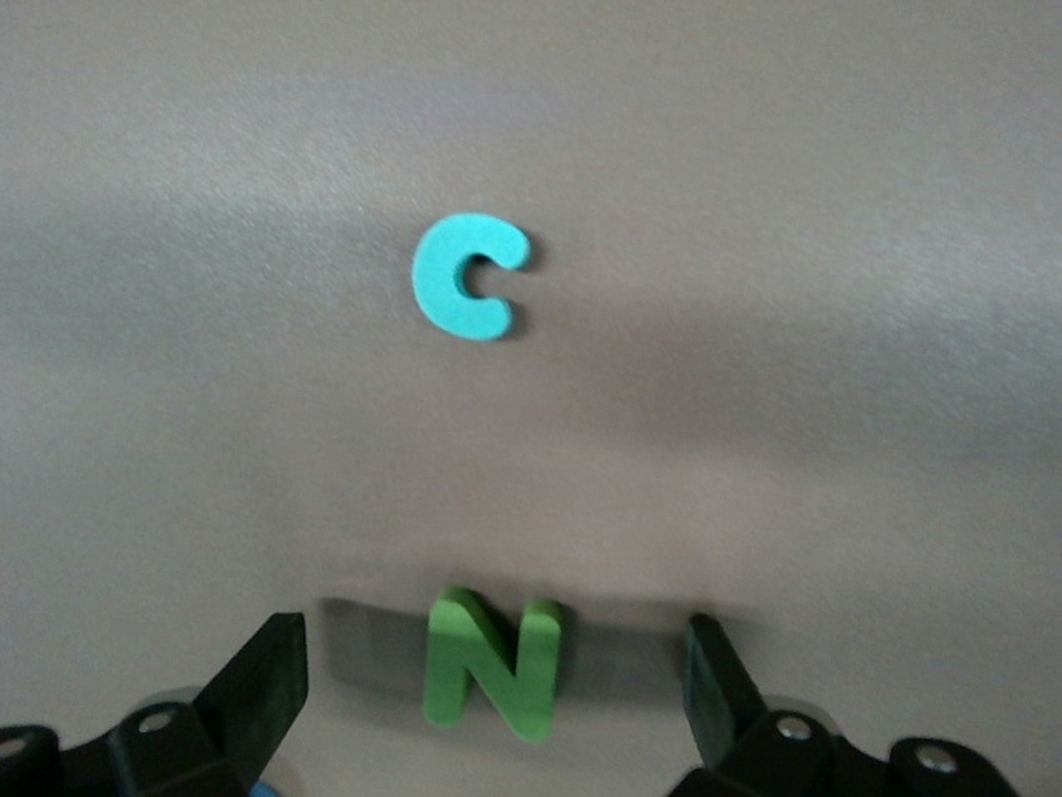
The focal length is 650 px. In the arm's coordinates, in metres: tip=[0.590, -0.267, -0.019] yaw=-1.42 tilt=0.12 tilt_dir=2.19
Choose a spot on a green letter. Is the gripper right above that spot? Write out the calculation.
Green letter: pixel (467, 646)
Going straight down, the gripper lands at: (495, 649)
Error right in the picture ~ -0.002 m
Error up in the picture ~ 0.011 m
Picture right, in the arm's axes = (cos(yaw), sin(yaw)) = (cos(-1.42), sin(-1.42)) = (0.150, -0.989)
Picture up, in the arm's axes = (-sin(yaw), cos(yaw)) = (0.989, 0.150)
Move = error right * picture right + error up * picture up = -0.002 * (0.150, -0.989) + 0.011 * (0.989, 0.150) = (0.011, 0.004) m
Goal = tip + move = (0.590, -0.267) + (0.011, 0.004) = (0.601, -0.263) m
Length of the move = sqrt(0.011**2 + 0.004**2) = 0.012 m
Lined up (within 0.02 m)? 0.012 < 0.02, so yes
